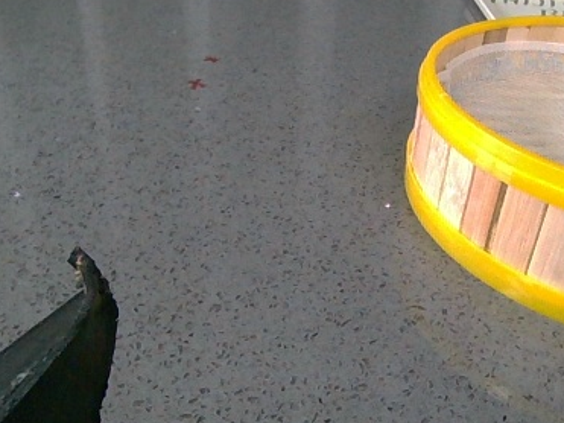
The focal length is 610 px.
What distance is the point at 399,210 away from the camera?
31.3 cm

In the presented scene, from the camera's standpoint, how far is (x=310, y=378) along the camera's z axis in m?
0.227

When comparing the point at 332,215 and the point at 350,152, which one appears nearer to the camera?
the point at 332,215

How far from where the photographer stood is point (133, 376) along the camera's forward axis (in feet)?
0.743

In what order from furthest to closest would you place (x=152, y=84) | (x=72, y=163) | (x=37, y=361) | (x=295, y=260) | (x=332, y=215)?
1. (x=152, y=84)
2. (x=72, y=163)
3. (x=332, y=215)
4. (x=295, y=260)
5. (x=37, y=361)

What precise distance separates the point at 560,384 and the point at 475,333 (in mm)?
36

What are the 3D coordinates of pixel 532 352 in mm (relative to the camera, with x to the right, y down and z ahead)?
(99, 55, 238)

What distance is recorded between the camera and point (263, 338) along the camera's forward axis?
242 mm

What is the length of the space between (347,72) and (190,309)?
0.269 metres

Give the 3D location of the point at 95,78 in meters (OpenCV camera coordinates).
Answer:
(-0.135, -0.097, 0.441)

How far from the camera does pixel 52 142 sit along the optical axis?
14.30 inches

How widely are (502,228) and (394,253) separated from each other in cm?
5.3

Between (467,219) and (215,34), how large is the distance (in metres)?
0.333

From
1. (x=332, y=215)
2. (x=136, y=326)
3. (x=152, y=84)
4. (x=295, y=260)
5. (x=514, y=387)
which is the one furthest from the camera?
(x=152, y=84)

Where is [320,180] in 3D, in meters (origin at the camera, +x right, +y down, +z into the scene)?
(0.021, -0.017, 0.337)

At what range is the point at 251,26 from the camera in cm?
54.4

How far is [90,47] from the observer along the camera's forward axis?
48.9 centimetres

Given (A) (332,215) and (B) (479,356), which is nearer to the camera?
(B) (479,356)

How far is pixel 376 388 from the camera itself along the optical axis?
22.3 centimetres

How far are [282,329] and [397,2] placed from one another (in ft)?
1.574

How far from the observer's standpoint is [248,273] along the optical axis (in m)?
0.273

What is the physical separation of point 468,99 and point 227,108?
0.516 feet

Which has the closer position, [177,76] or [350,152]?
[350,152]
